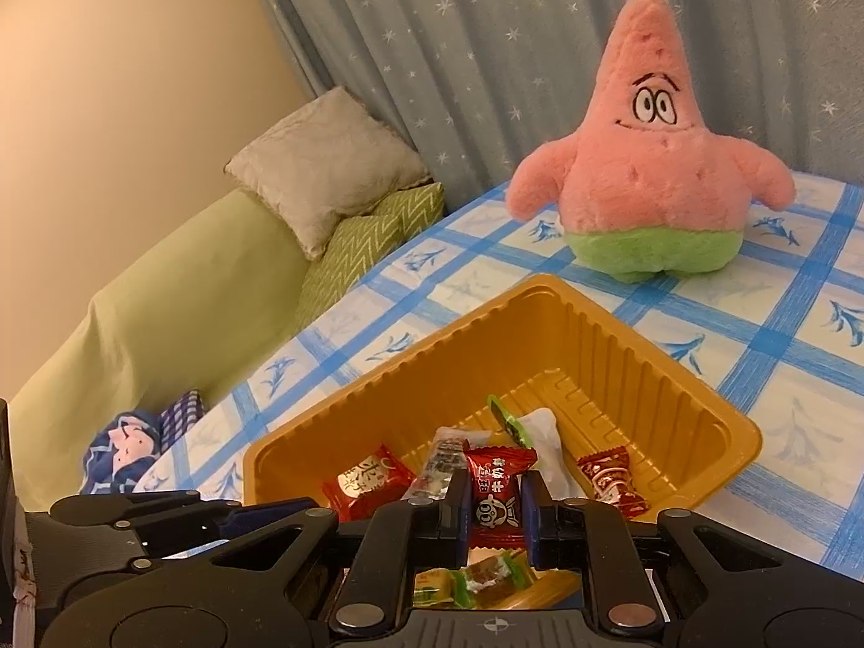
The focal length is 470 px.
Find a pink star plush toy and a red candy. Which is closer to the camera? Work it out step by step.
Pink star plush toy: at (645, 159), depth ≈ 30.3 cm
Red candy: at (496, 488), depth ≈ 14.1 cm
Depths: 14.1 < 30.3
Answer: red candy
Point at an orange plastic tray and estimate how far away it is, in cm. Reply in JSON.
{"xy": [676, 370], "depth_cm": 23.8}
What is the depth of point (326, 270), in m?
1.056
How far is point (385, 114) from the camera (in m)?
1.168
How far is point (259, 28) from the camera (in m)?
1.092
